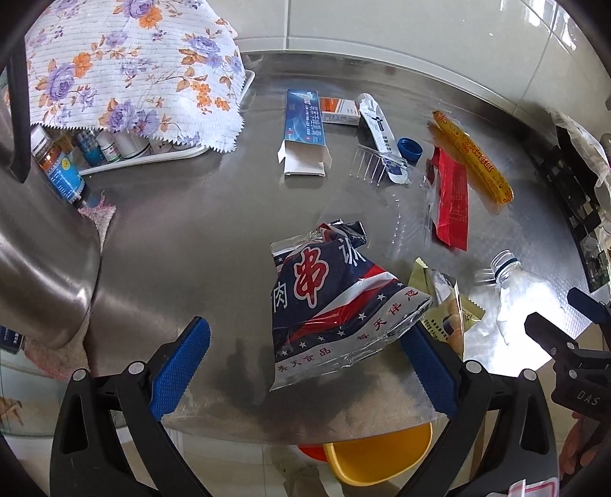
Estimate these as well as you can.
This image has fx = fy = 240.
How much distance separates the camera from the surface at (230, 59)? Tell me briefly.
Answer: Looks like 0.204 metres.
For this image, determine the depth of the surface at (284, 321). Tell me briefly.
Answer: Maybe 0.113 metres.
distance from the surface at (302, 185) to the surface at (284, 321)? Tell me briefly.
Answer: About 0.134 metres apart.
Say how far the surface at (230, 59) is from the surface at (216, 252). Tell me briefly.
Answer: Just about 0.238 metres.
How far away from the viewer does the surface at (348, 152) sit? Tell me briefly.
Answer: That's 0.237 metres.
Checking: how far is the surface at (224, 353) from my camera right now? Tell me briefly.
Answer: Around 0.139 metres.
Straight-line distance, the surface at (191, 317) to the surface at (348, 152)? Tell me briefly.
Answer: That's roughly 0.219 metres.
